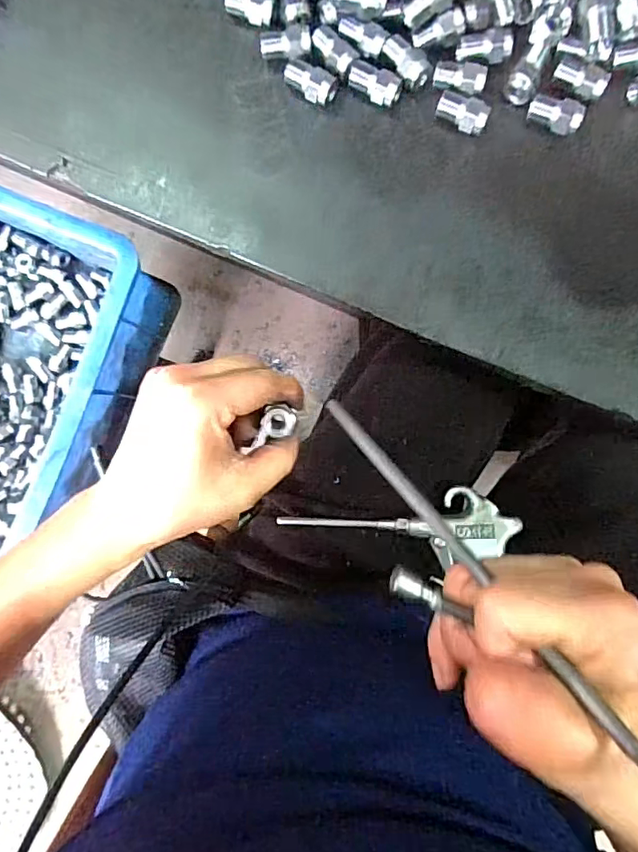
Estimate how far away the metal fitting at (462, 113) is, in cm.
30.9
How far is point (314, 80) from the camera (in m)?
0.305
